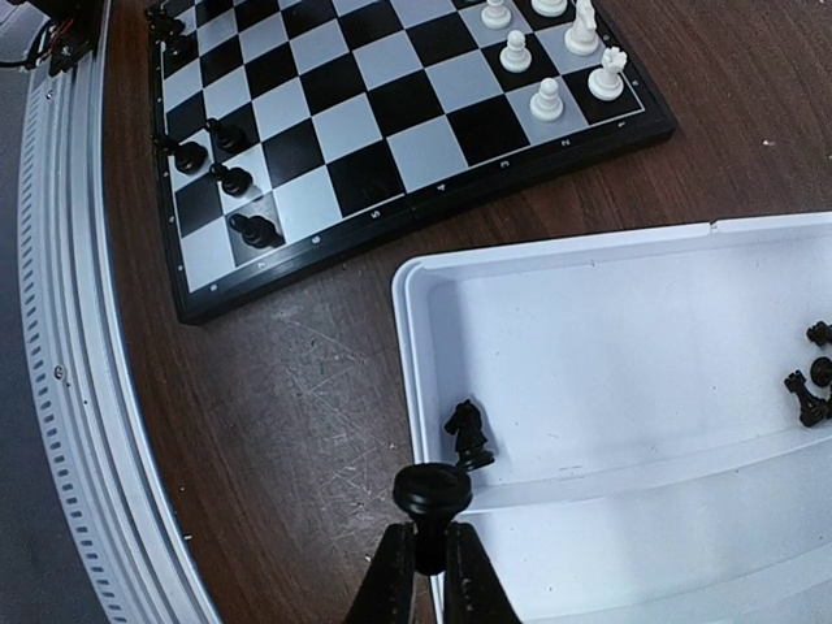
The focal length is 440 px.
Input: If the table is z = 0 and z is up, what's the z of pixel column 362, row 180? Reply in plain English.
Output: It's 1.6 cm up.
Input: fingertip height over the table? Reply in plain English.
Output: The drop is 11.2 cm.
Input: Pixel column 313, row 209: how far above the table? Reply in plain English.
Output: Its height is 1.6 cm.
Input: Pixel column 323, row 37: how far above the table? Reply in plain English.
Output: It's 1.6 cm up.
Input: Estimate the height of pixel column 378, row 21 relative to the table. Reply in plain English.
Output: It's 1.7 cm up.
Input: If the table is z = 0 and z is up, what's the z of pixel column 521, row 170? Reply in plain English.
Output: Its height is 1.5 cm.
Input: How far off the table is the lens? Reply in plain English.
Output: It's 20.8 cm up.
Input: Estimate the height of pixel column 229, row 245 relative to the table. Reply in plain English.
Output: It's 1.6 cm up.
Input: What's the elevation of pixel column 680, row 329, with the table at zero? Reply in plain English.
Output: It's 0.0 cm up.
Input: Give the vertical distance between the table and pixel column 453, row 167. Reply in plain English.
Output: Its height is 1.6 cm.
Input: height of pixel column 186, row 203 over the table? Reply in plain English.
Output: Its height is 1.6 cm.
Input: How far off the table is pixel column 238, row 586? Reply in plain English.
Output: It's 0.0 cm up.
